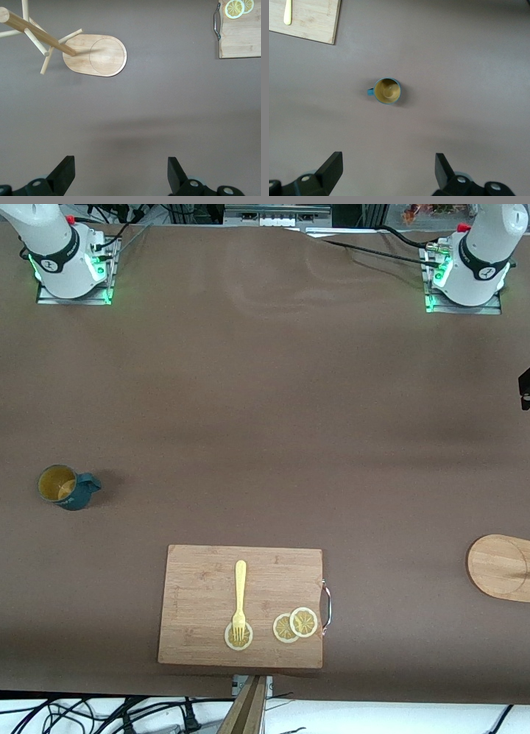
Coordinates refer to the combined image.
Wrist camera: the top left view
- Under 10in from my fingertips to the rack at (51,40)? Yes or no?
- no
